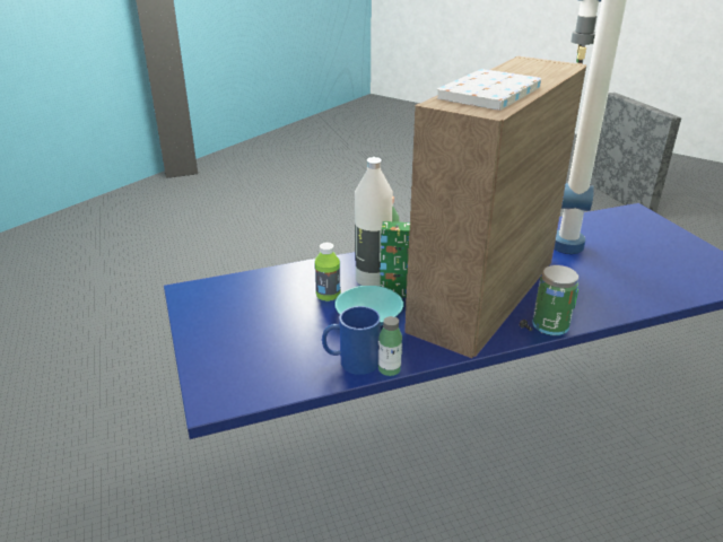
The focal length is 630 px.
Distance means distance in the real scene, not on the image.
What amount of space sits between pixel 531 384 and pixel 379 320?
3.636 feet

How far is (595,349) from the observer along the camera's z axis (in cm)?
231.5

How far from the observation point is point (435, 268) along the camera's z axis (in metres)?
1.26

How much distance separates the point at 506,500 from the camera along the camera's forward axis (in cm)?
173.6

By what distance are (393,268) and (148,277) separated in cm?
163.2

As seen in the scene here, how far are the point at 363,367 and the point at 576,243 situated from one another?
749 mm

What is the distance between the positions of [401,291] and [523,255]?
0.962 feet

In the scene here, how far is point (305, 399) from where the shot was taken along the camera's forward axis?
119.8cm

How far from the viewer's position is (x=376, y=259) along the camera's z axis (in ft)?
4.92

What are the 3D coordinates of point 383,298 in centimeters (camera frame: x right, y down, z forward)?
(5.1, 6.4, 146.6)

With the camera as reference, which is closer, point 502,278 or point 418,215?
point 418,215

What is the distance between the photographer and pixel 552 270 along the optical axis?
134.2cm

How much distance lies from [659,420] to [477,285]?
1157mm

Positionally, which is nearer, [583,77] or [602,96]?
[583,77]

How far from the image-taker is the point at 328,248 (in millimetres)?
1437

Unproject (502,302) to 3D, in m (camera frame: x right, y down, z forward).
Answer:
(0.303, 0.067, 1.359)

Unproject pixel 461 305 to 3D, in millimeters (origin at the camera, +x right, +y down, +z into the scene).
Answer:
(200, 69, 1260)

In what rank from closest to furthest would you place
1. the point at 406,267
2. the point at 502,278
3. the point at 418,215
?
the point at 418,215 < the point at 502,278 < the point at 406,267

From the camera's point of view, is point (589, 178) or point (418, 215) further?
point (589, 178)

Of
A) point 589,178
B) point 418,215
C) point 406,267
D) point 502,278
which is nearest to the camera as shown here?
point 418,215

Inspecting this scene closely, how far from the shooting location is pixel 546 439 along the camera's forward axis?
6.335 ft

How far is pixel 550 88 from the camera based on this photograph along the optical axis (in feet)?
4.01

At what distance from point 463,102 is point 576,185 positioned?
0.60 meters
